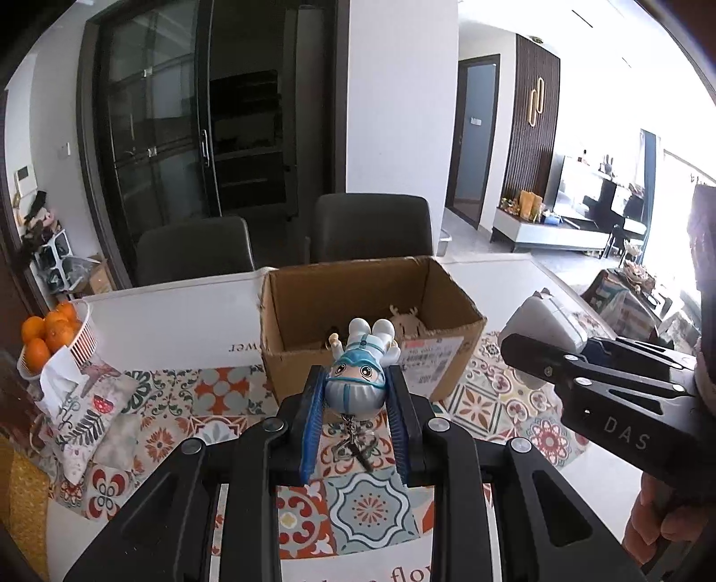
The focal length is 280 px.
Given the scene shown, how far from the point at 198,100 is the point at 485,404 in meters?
1.676

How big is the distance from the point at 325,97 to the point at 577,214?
3365 millimetres

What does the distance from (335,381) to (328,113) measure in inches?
59.28

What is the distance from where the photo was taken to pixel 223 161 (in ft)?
8.688

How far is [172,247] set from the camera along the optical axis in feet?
2.045

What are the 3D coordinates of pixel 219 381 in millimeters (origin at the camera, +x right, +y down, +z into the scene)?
(-213, 120, 383)

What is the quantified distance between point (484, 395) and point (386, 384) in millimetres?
342

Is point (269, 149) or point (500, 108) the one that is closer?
point (500, 108)

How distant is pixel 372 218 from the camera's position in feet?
2.666

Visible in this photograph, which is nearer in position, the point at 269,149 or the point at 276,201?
the point at 269,149

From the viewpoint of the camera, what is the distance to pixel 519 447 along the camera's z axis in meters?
0.060

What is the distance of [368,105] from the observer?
109.9 centimetres

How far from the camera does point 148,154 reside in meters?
1.050

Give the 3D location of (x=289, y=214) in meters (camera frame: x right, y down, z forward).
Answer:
(-0.417, -0.573, 1.648)

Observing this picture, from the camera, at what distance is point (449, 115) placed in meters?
1.182

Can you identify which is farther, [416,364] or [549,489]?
[416,364]

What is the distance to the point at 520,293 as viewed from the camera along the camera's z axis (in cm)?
59.7

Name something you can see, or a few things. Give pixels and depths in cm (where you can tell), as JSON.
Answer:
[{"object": "adapter", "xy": [542, 331], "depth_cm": 12.2}, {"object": "small blue-and-white figurine keychain", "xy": [358, 381], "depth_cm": 9.9}, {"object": "open cardboard box", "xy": [358, 314]}, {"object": "printed pouch", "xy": [85, 408]}]
